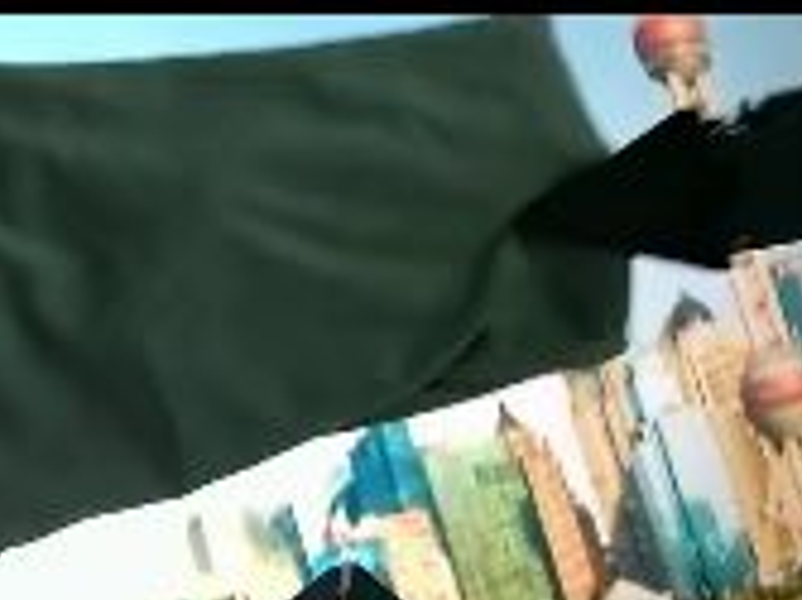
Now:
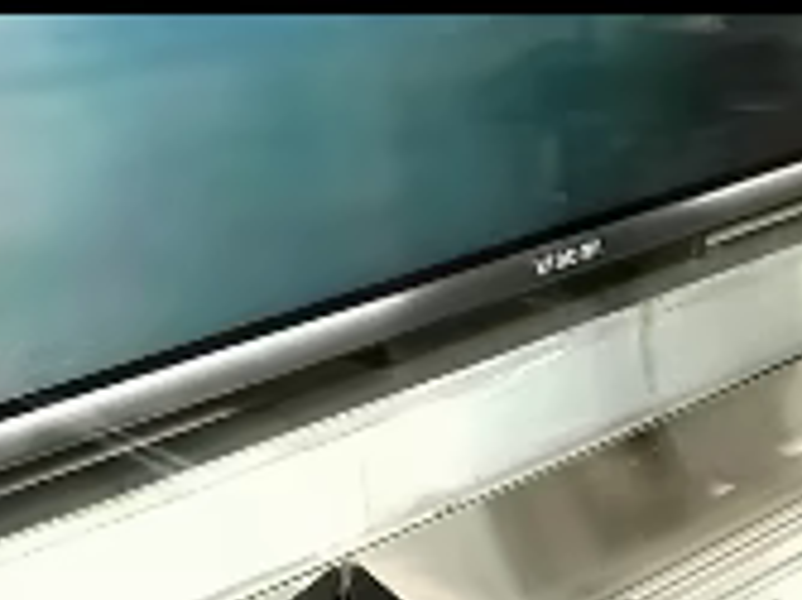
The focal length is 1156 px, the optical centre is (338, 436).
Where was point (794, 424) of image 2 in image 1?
out of view
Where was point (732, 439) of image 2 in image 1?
out of view
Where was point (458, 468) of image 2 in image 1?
out of view
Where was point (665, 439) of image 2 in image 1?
out of view
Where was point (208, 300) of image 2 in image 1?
out of view
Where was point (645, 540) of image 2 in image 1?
out of view
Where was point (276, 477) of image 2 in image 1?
out of view
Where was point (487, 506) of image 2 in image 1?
out of view
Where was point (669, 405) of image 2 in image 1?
out of view
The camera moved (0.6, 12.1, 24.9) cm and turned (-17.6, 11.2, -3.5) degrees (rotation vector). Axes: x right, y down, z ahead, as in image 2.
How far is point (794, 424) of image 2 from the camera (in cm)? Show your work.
Match in image 1: out of view, so can't triangulate
Depth by eye ~ 40.9 cm
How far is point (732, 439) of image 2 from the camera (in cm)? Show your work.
Match in image 1: out of view, so can't triangulate
Depth by eye ~ 39.5 cm
